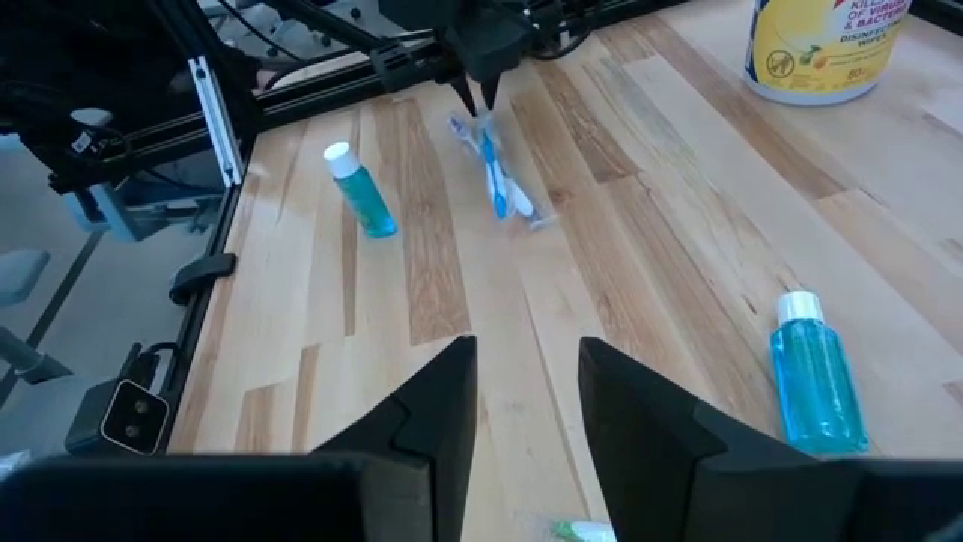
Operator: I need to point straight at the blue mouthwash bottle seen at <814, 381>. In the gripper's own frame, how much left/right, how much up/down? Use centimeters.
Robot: 16.3 to the right / 8.6 down
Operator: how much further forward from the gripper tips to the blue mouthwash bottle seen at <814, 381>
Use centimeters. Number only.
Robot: 12.3
